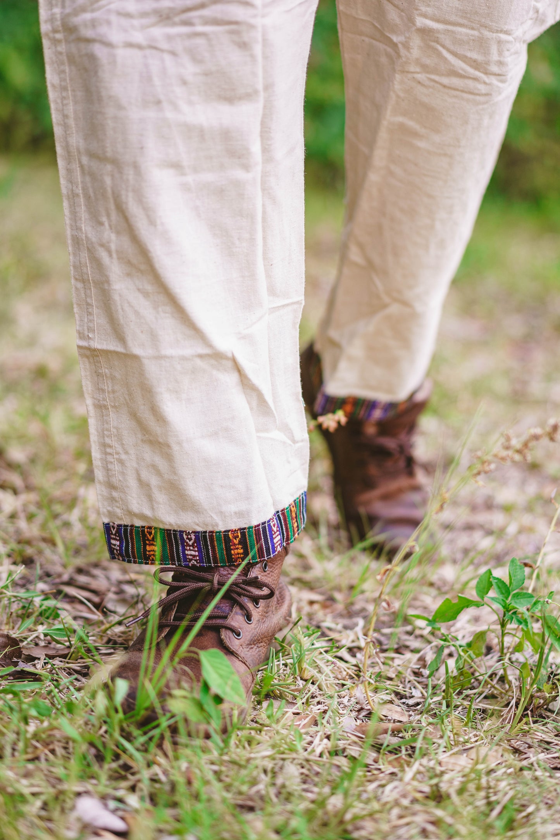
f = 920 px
Prompt: quick check: the dry leaf at (98, 815) or the pant cuff at (205, 541) closer to cam?
Response: dry leaf

Prompt: depth check: pixel (409, 26) vs the green leaf at (222, 676), which is farther
Response: pixel (409, 26)

Prompt: Report the point-to-point distance between the dry leaf at (98, 815) and the pant cuff at (205, 541). Measure in centimetres. Just the number.
Response: 23.4

Prompt: depth of the brown leather boot at (374, 466)
Measure in centimetres. Just the number.
Response: 120.6

Prompt: Judge whether pixel (491, 108) lies more than 200 cm away from the camera.
Response: No

Prompt: Estimate, in the real 3D scene, the distance from the brown leather boot at (374, 466) to pixel (373, 133). Measure in centimetres. Just the number.
Response: 42.7

Prompt: Estimate, in the real 3D scene, the distance from pixel (100, 331) to the green leaf at (222, 676). Measure in centimetres. Just the number.
Response: 30.2

Prompt: Give the range difference of pixel (373, 133) relative to pixel (100, 331). Measure in centimetres. Just the number.
Response: 22.6

